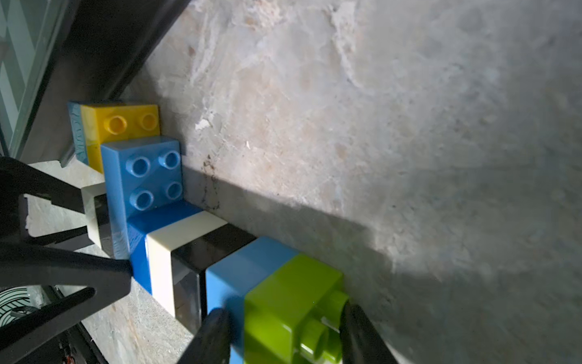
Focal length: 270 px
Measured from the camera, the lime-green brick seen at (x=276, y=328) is 3.4 inches away.
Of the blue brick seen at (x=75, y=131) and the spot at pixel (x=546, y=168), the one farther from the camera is the blue brick seen at (x=75, y=131).
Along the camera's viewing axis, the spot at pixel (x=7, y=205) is 6.5 inches out.
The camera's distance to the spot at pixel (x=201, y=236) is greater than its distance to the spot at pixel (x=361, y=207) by 1.3 inches.
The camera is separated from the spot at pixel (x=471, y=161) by 2.9 inches.
